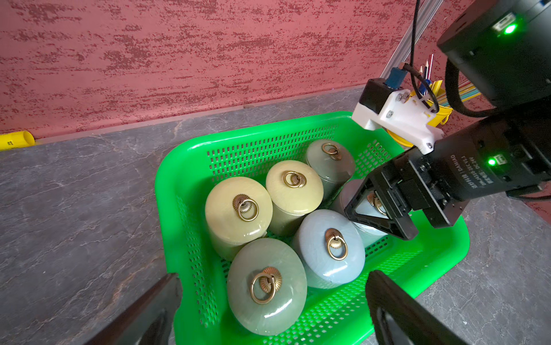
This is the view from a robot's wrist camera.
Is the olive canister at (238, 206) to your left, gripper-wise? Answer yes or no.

yes

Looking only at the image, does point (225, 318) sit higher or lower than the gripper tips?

lower

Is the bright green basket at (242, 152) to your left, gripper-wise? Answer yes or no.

yes

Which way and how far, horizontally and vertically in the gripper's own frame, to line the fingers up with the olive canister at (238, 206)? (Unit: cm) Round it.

left 4 and down 4

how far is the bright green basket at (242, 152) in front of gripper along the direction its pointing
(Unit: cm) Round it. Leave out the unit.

22

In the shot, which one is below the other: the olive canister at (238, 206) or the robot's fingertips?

the robot's fingertips

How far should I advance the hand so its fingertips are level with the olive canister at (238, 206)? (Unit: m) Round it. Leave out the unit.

0.11

